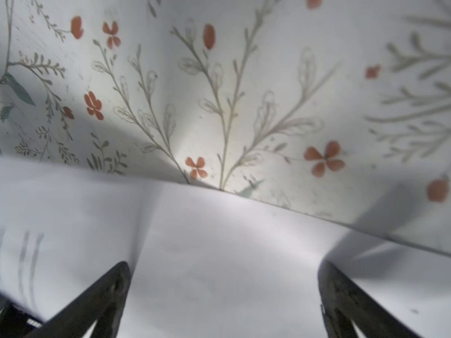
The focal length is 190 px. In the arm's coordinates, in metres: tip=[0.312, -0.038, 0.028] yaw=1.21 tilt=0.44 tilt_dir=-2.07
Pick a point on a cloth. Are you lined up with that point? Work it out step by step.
Cloth: pixel (228, 87)
Where the gripper would land: (238, 242)
Error right in the image ≈ -0.007 m
Error up in the image ≈ 0.080 m
Image right, in the arm's axes = (cos(yaw), sin(yaw)) = (cos(1.21), sin(1.21)) = (0.353, 0.936)
Image up, in the arm's axes = (-sin(yaw), cos(yaw)) = (-0.936, 0.353)
Move = error right × image right + error up × image up = -0.007 × (0.353, 0.936) + 0.080 × (-0.936, 0.353) = (-0.077, 0.022) m
Target = tip + move = (0.312, -0.038) + (-0.077, 0.022) = (0.235, -0.016) m
Distance to move = √((-0.077)² + 0.022²) = 0.080 m
Lined up (within 0.02 m)? 0.080 ≥ 0.02, so no
